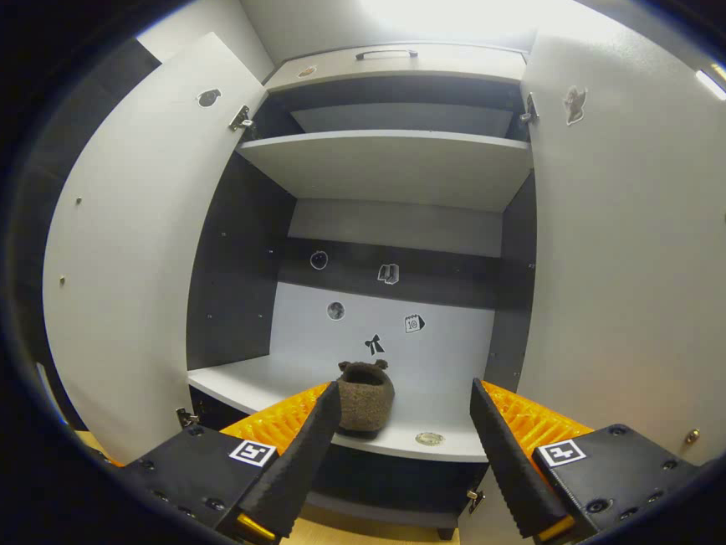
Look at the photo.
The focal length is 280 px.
* **range pixel 292,385 to the shelf at 434,412 (cm):** 25
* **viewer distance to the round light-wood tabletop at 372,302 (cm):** Not in the image
